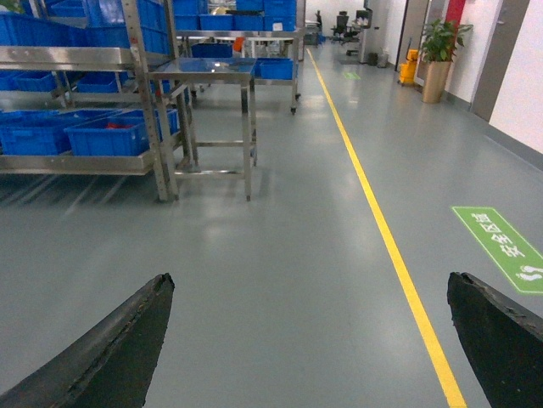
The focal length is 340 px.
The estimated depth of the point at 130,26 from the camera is 1.6 metres.
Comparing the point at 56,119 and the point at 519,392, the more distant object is the point at 56,119.
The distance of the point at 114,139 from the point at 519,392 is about 2.0 metres.
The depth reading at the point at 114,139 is 1.8 metres.
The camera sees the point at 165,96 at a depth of 1.9 metres.
